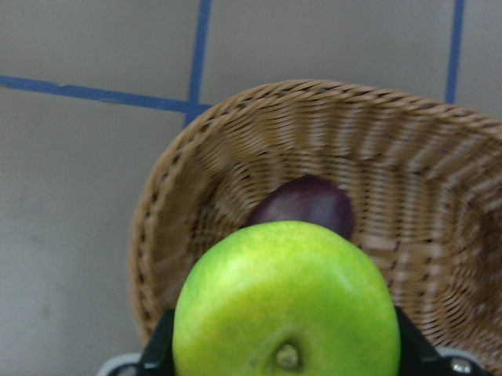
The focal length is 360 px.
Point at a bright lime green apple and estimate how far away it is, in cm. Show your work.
Pixel: (283, 299)
Edge pixels: (179, 298), (391, 298)
Span in the image = 391 - 179 = 212 px
Actual span ~ 7.5 cm
Distance = focal length * actual span / span in the image = 360 * 7.5 / 212 = 12.7 cm
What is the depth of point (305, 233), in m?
0.14
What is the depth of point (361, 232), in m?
0.31
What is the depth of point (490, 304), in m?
0.32
